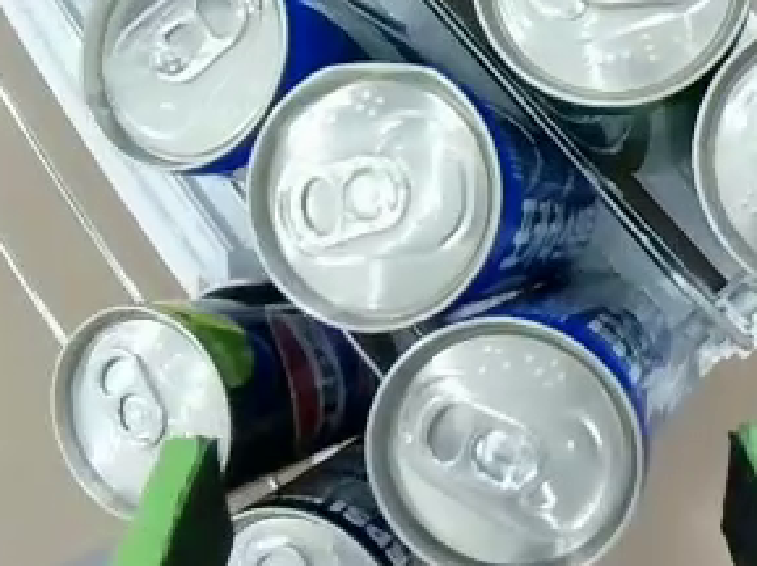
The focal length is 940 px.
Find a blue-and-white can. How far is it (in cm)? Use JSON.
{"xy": [407, 200], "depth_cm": 17.4}
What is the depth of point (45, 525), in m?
0.354
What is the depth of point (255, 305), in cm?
24.6
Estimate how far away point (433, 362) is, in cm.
17.0
